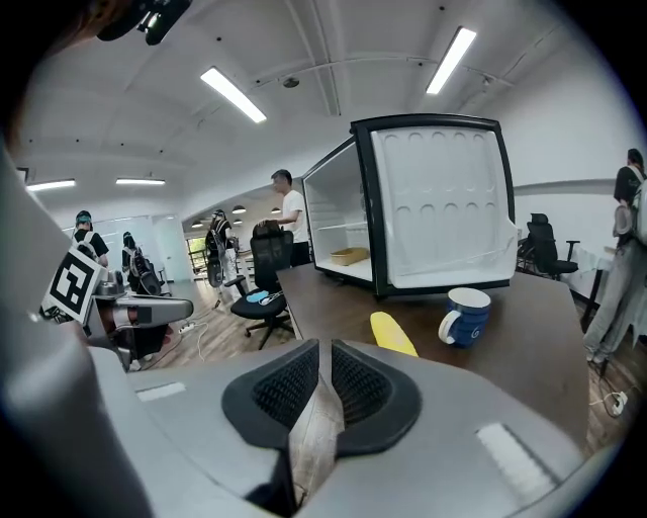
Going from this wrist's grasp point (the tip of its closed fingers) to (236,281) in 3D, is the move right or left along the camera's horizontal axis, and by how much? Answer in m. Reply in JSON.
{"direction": "left", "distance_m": 0.835}

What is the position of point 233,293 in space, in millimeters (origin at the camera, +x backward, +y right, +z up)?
(-2493, -1626, -612)

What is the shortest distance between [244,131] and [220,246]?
10.275 ft

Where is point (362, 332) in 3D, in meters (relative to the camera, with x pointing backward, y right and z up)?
(-0.314, 0.087, -0.160)

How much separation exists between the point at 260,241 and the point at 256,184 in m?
2.58

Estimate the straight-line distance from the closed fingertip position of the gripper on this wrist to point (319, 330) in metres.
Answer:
0.27

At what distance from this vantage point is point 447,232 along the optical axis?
0.32m

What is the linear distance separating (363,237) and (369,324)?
479mm

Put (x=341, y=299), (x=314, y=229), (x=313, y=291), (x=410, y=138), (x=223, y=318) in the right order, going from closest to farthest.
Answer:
(x=410, y=138) → (x=341, y=299) → (x=313, y=291) → (x=314, y=229) → (x=223, y=318)

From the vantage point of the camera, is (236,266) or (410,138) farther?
(236,266)

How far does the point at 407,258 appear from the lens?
35.6 cm

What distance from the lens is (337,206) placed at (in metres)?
0.77

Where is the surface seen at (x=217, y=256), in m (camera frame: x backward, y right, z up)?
(-2.085, -1.623, 0.055)

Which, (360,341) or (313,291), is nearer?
(360,341)

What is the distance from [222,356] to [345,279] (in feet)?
4.82

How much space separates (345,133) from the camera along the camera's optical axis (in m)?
2.74

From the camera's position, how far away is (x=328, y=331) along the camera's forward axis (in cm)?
33.8

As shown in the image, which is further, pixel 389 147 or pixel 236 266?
pixel 236 266

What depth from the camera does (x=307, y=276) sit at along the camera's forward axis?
0.78m

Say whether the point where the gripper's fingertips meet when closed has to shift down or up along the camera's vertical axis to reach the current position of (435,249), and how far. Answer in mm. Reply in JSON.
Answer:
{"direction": "up", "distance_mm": 80}

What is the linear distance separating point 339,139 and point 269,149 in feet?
5.32

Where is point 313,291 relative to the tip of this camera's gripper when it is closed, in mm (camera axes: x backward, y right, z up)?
(-472, -29, -70)

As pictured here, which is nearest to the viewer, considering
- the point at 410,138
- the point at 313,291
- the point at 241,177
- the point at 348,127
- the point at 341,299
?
the point at 410,138

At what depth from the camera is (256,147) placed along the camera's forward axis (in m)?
3.01

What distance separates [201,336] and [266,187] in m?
3.30

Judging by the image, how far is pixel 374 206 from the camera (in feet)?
1.13

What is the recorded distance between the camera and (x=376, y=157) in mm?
313
